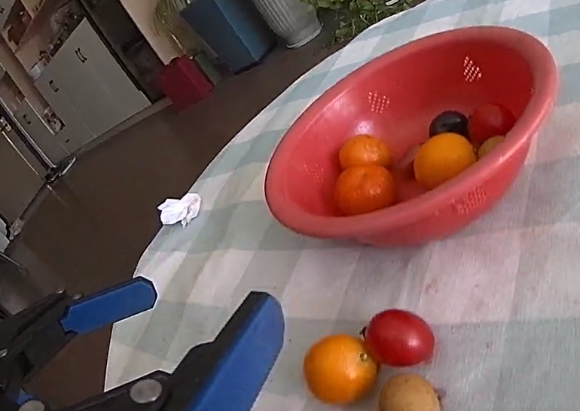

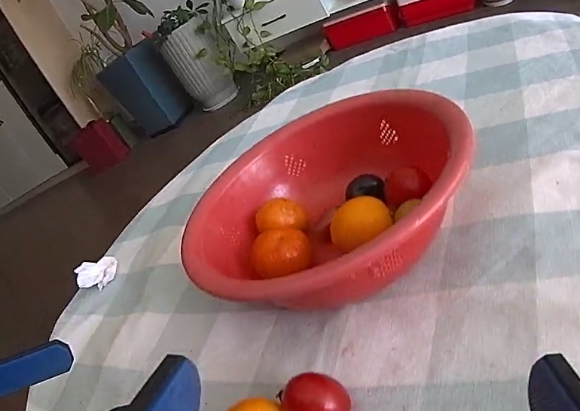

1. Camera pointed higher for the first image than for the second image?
no
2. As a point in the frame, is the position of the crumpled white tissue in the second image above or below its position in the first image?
below
